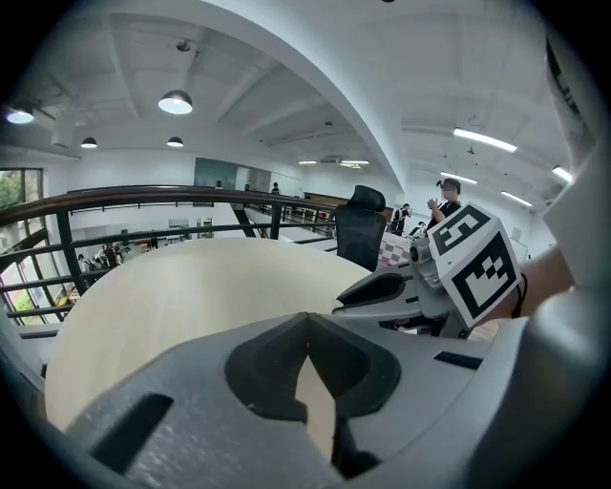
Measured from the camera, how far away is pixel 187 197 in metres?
0.611

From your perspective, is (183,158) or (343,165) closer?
(183,158)

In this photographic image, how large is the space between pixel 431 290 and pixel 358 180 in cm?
679.9

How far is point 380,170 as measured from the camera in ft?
17.661

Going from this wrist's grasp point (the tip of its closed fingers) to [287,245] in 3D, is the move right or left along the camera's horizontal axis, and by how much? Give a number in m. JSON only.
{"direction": "left", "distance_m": 0.109}

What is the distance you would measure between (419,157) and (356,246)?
557.1 cm

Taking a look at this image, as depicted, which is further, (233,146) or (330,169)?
(330,169)

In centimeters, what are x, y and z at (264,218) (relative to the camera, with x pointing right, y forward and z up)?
(-167.3, 564.6, 100.1)

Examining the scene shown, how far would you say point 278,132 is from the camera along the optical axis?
4.827 metres

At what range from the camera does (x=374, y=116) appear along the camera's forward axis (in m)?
1.636

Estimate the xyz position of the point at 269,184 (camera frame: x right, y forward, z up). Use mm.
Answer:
(-1773, 6580, 2819)

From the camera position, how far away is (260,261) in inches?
21.98

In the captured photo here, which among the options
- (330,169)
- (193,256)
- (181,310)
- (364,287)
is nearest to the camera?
(364,287)

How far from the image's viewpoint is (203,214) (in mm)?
5351

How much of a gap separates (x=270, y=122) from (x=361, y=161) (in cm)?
368.8

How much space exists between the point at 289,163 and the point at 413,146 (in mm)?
5418

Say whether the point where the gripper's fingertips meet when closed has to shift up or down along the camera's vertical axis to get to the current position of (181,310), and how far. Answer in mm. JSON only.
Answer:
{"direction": "down", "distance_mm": 101}

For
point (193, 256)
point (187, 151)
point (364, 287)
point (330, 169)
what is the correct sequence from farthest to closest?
point (330, 169), point (187, 151), point (193, 256), point (364, 287)

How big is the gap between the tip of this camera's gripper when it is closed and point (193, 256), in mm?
562

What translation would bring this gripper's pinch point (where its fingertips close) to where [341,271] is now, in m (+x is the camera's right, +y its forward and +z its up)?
(0.145, 0.504, -0.073)

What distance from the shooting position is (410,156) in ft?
13.476

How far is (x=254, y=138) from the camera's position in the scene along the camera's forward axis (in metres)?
5.627

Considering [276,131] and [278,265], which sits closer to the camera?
[278,265]

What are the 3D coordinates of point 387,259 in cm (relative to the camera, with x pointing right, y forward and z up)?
(85.5, 140.6, -17.3)

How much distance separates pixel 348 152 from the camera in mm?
5254

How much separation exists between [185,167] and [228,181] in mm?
1994

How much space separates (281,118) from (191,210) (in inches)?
191.97
